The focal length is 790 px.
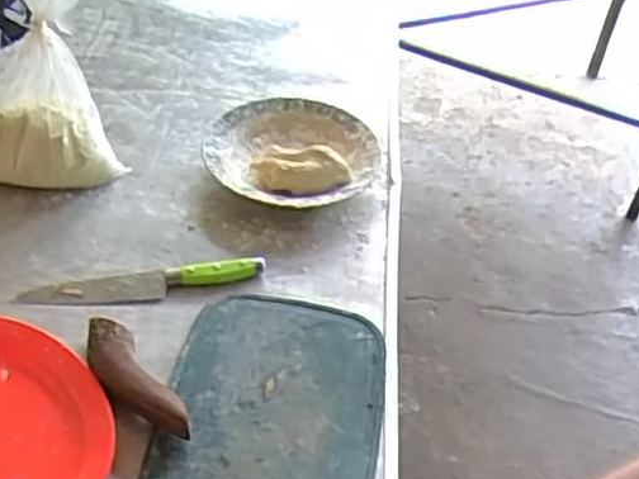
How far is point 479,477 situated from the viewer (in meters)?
1.476

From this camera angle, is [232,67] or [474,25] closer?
[232,67]

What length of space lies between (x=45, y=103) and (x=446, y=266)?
47.62 inches

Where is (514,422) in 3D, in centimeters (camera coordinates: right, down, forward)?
(38.6, 36.4, 156.4)

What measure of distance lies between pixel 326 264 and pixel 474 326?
0.998 meters

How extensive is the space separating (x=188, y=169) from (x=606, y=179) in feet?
5.172

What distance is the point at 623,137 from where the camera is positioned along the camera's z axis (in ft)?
7.498

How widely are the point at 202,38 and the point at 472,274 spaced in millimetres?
1014

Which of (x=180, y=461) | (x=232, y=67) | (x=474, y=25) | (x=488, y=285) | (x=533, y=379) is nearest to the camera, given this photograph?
(x=180, y=461)

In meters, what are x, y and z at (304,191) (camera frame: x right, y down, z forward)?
(-0.016, -0.052, 0.858)

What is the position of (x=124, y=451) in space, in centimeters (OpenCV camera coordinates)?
(-15.8, 17.3, 63.5)

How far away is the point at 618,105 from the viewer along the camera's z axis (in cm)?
237.0

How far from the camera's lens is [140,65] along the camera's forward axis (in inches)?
39.82

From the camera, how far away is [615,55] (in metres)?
2.184

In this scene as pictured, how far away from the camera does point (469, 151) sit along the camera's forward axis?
7.068ft

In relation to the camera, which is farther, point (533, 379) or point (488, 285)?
point (488, 285)

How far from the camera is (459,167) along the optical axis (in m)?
2.095

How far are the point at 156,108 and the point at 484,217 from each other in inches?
47.84

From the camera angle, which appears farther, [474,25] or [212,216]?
[474,25]

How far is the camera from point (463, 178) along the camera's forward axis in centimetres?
207.2

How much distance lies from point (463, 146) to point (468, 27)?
1.149ft

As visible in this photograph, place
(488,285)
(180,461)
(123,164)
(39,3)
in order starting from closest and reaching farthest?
(180,461), (39,3), (123,164), (488,285)

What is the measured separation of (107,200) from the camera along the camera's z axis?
842 mm
